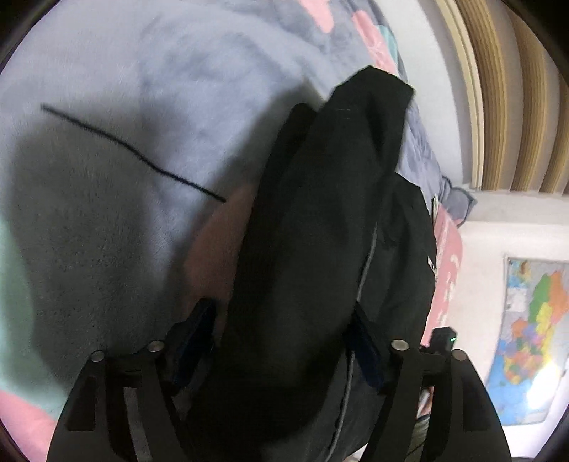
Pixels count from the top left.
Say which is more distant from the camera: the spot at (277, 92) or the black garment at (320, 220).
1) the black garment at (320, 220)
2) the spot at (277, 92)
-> 2) the spot at (277, 92)
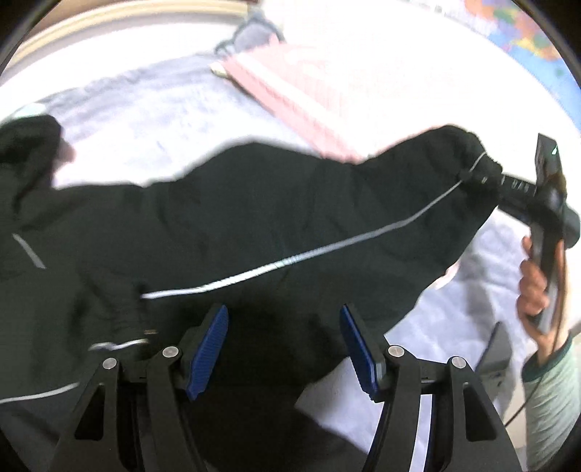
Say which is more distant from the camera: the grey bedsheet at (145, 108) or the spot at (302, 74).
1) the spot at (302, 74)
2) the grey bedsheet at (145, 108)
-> 1) the spot at (302, 74)
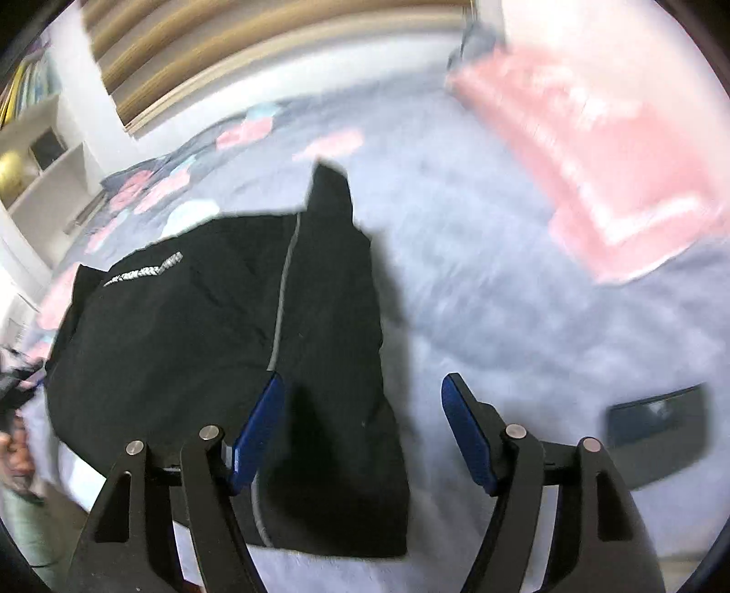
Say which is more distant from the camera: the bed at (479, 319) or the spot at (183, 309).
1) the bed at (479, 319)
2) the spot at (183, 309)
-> 1) the bed at (479, 319)
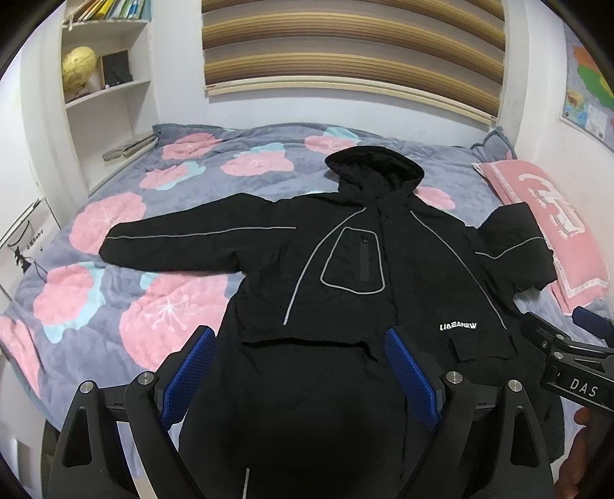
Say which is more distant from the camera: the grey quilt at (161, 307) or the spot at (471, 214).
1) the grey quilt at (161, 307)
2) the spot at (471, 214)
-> 2) the spot at (471, 214)
